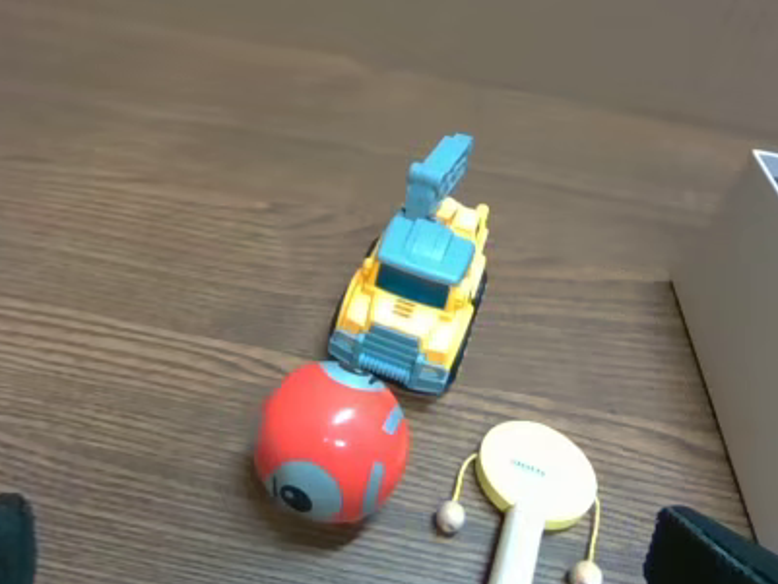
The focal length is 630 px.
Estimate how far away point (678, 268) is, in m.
0.38
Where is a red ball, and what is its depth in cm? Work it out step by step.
Location: (334, 447)
Edge pixels: (261, 418), (402, 473)
Span in the image = sqrt((402 - 261)^2 + (473 - 418)^2) = 151 px
Actual span ≈ 5.3 cm
Depth = focal length * actual span / span in the image = 630 * 5.3 / 151 = 22.1 cm
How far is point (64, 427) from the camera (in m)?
0.26
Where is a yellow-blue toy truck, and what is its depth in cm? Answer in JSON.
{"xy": [420, 292], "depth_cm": 27.3}
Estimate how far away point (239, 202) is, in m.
0.39
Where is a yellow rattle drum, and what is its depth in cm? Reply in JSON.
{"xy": [528, 519], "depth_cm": 24.6}
